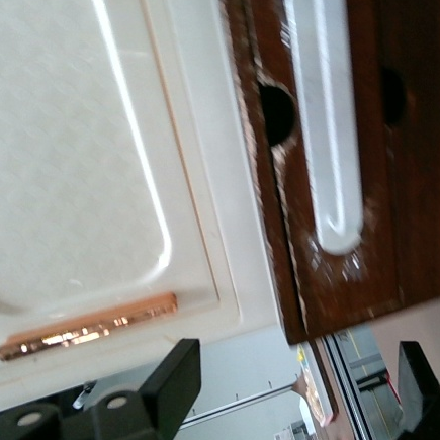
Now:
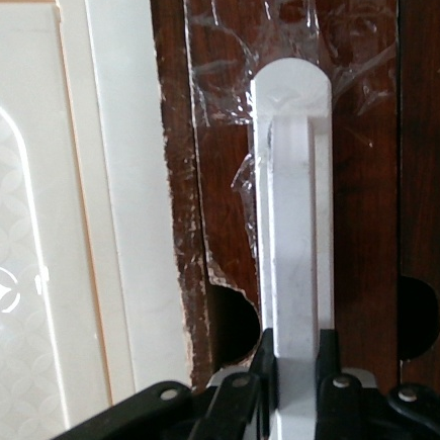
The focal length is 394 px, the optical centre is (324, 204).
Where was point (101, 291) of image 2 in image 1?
[174, 108]
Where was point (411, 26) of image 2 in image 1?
out of view
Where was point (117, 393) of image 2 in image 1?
[195, 189]
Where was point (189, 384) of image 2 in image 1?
[251, 167]
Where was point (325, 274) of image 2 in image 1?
[346, 56]
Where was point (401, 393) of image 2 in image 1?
on the gripper
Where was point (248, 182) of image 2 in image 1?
[281, 3]
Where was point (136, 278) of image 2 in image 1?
[200, 94]
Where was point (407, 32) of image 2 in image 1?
out of view
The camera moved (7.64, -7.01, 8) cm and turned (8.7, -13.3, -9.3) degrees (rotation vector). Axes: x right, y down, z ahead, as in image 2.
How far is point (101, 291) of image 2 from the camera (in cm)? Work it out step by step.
In image 1: (174, 108)
Lens distortion: small
Without the rotation = (174, 108) rotated by (-8.7, 13.3, 9.3) degrees = (285, 159)
Disparity in x = 285 − 101 = 184 px
Pixels from centre = 285 − 324 = -39 px
Depth = (focal length × move right − pixels from centre × move ahead) / disparity = (394 × 7.64 − (-39) × 8) / 184 = (3010.16 − (-312)) / 184 = 3322.16 / 184 = 18.1 cm
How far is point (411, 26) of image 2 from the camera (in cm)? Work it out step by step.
In image 1: out of view, so can't triangulate
Depth by eye ≈ 15.3 cm
